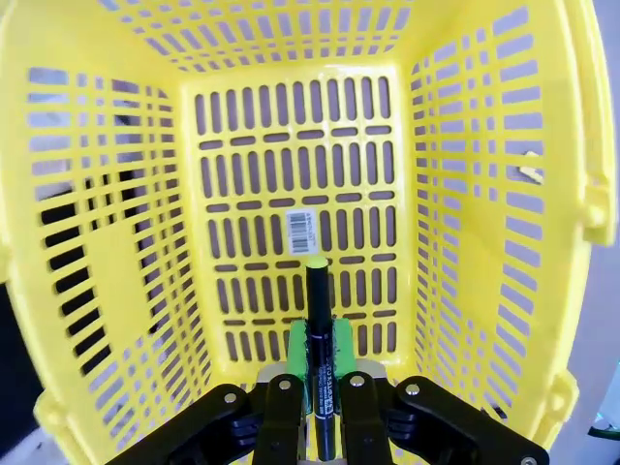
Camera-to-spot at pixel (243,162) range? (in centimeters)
Roughly 27.9 centimeters.
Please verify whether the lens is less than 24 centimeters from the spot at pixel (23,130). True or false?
True
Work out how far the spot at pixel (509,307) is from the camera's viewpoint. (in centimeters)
Its depth is about 15.6 centimeters.
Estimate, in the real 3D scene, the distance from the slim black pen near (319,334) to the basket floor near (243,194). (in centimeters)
18.1 centimeters
